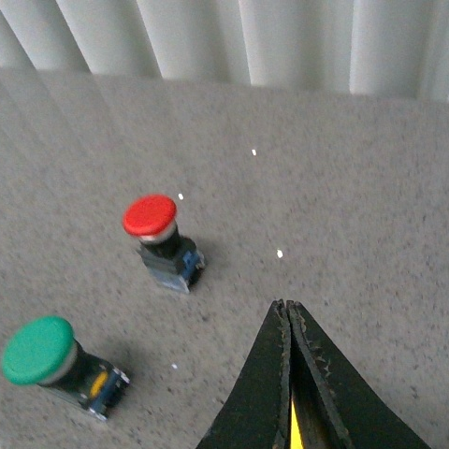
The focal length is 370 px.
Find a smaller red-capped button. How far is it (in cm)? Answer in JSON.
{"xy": [150, 215], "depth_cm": 24.9}
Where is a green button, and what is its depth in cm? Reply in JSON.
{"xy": [37, 350], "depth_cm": 19.5}
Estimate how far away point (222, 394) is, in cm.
24.0
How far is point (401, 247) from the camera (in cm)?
29.7
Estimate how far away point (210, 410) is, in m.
0.234
